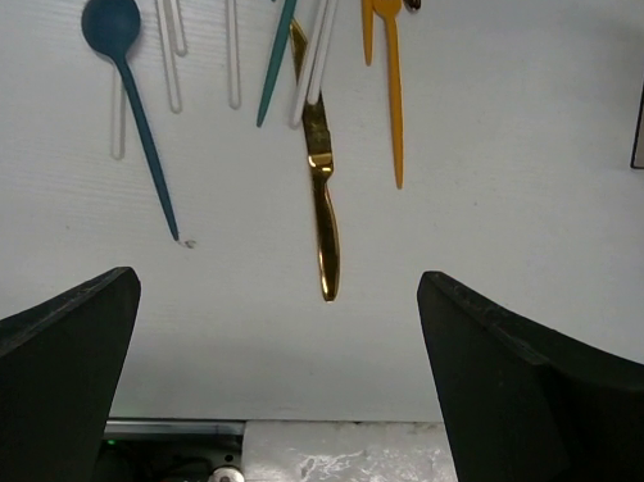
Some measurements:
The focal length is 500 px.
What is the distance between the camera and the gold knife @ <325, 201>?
38.4 cm
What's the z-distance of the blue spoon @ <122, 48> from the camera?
31.6 cm
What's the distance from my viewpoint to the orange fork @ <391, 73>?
37.8 cm
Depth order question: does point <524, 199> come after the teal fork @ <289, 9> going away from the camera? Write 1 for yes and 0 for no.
1
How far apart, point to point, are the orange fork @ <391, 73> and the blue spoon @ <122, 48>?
19.4 cm
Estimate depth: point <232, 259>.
37.3 cm
